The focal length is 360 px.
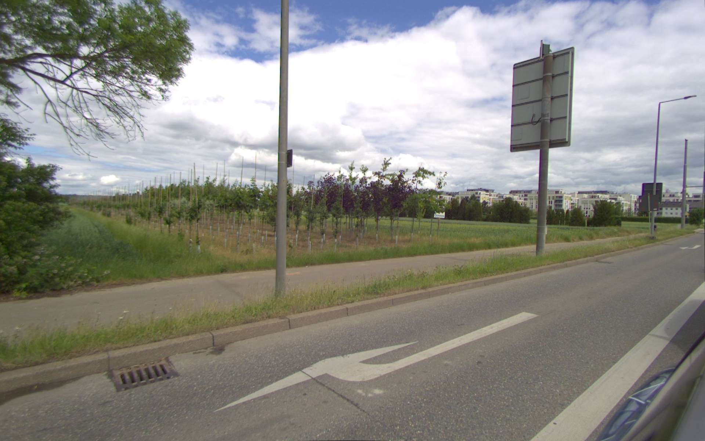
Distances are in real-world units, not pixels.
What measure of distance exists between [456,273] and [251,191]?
44111mm

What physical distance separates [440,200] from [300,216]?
1042 cm

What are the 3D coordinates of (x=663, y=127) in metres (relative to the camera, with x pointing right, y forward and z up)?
(23.84, 27.53, 6.44)

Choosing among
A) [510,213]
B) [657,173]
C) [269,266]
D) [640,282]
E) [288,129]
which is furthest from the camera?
[510,213]

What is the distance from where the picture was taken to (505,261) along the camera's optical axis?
10.3 m

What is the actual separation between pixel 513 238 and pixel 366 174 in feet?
40.6

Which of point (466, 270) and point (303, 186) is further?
point (303, 186)

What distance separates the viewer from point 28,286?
25.9ft

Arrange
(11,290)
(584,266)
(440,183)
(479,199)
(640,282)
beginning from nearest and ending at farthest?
(11,290)
(640,282)
(584,266)
(440,183)
(479,199)

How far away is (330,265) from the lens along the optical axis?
13981 mm

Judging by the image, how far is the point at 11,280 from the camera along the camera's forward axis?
7.86 meters

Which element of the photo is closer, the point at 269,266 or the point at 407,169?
the point at 269,266

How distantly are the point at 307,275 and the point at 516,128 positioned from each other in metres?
10.3

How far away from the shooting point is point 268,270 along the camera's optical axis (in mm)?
12208

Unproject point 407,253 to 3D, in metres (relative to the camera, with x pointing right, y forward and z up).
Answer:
(2.95, 17.97, -1.76)

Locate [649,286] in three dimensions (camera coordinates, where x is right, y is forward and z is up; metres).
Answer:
(6.71, 8.09, -1.50)

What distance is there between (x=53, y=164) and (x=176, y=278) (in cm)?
399

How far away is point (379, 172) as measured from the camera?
26.0 m

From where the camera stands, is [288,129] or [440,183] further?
[440,183]

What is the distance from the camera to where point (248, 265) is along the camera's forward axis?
40.8 ft

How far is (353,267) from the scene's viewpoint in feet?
43.3

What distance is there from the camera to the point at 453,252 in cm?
2011

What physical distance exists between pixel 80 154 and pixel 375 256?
37.2ft
